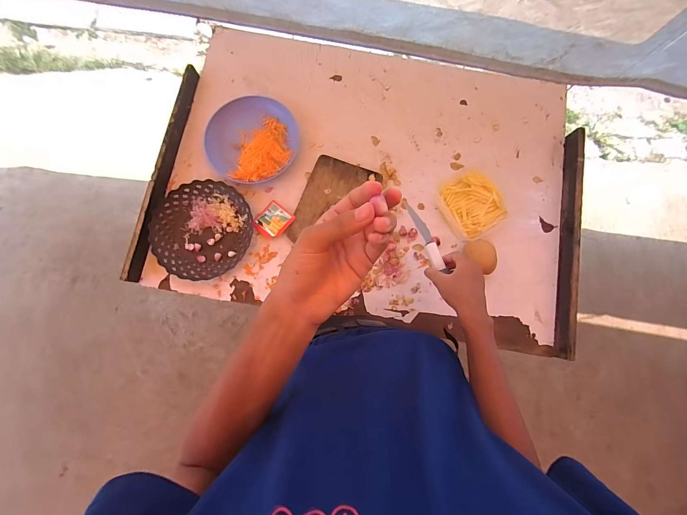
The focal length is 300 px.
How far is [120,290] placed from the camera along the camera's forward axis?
4.778ft

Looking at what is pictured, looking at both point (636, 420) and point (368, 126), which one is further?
point (636, 420)

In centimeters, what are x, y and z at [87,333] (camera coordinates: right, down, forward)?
(-129.1, 38.4, 149.3)

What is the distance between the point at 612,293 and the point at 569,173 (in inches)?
48.21

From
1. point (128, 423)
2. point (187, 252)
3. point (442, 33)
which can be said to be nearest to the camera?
point (187, 252)

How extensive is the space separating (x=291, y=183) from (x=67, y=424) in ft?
5.285

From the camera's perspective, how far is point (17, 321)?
4.677ft

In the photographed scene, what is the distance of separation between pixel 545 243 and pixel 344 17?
0.798m

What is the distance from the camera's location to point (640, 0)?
2.166 ft

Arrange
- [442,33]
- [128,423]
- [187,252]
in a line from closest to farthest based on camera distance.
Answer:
[187,252] → [442,33] → [128,423]

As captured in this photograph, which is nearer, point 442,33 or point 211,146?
point 211,146

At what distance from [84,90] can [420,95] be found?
6.815ft

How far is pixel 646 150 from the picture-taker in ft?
5.347

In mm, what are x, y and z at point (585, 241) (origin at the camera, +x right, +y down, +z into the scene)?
(1253, -81, 1537)

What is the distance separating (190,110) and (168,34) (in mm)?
1792

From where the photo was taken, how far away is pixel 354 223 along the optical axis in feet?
0.732

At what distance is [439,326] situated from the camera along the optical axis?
2.098 ft

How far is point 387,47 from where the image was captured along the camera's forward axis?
871 mm

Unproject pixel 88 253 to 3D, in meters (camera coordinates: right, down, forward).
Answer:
(-1.338, -0.019, 1.558)

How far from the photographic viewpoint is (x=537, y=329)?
26.36 inches

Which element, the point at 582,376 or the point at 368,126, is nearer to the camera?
the point at 368,126

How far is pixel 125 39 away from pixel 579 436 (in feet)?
11.164

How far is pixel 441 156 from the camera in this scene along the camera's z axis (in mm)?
737
